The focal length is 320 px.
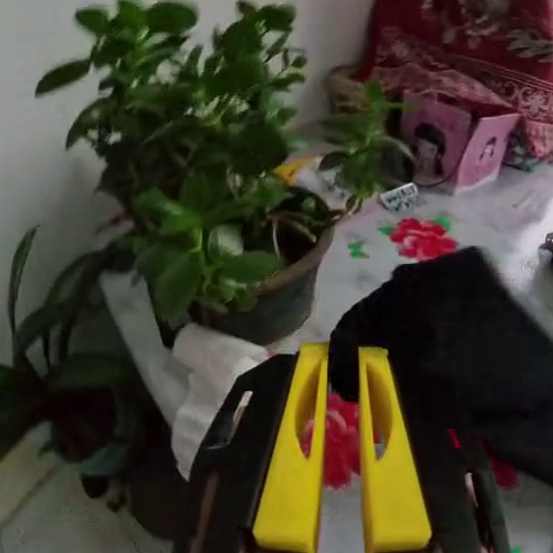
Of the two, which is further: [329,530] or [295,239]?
[295,239]

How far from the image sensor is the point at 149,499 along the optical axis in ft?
2.788

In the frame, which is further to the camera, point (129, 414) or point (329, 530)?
point (129, 414)

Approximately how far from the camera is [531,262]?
0.589 meters

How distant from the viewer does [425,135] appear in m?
0.775

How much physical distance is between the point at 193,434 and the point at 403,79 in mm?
1040

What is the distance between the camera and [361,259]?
661 millimetres

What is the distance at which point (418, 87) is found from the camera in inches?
31.23

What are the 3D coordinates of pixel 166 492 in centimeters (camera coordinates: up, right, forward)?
(-65.4, -38.8, 85.7)

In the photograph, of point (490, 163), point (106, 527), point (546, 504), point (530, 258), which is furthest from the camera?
point (106, 527)

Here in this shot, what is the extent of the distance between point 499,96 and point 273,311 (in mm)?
875

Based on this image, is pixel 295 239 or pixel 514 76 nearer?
pixel 295 239

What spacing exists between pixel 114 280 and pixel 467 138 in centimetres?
91.7

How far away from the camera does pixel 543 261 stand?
23.07 inches

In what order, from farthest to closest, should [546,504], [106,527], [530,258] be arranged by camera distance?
1. [106,527]
2. [530,258]
3. [546,504]

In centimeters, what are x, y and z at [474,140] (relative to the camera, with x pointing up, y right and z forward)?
(35.9, 45.6, 66.6)

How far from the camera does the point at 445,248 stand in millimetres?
649

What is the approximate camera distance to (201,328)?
0.534m

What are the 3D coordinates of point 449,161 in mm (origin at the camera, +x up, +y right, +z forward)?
(321, 427, 744)

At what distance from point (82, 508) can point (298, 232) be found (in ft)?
4.832

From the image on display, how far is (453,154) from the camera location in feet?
2.367

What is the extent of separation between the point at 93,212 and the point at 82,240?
89mm

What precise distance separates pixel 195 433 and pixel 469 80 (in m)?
1.079
